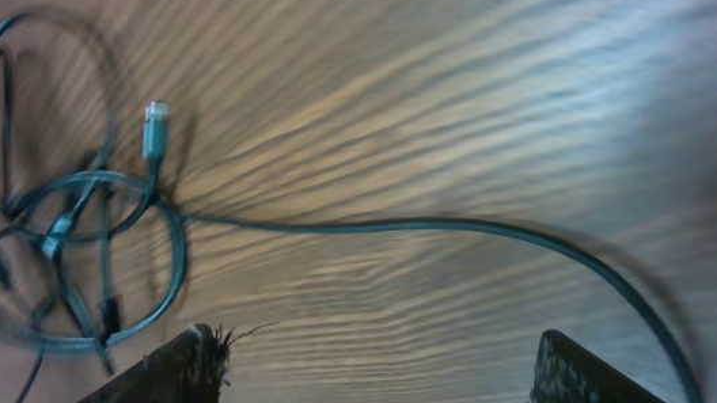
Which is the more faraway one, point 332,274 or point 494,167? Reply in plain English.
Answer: When point 332,274 and point 494,167 are compared by camera distance, the farther is point 332,274.
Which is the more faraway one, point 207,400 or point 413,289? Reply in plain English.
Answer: When point 207,400 and point 413,289 are compared by camera distance, the farther is point 413,289.
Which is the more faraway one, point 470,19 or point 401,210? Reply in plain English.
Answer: When point 470,19 and point 401,210 are compared by camera distance, the farther is point 401,210.
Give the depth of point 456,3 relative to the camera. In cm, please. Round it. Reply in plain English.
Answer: The z-distance from the camera to point 456,3 is 15 centimeters.
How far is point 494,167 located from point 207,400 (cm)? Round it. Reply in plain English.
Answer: Measured point to point, point 494,167 and point 207,400 are 11 centimeters apart.
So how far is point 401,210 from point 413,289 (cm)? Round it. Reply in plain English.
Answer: Point 401,210 and point 413,289 are 3 centimeters apart.
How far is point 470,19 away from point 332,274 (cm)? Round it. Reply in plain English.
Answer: The straight-line distance between point 470,19 and point 332,274 is 12 centimeters.
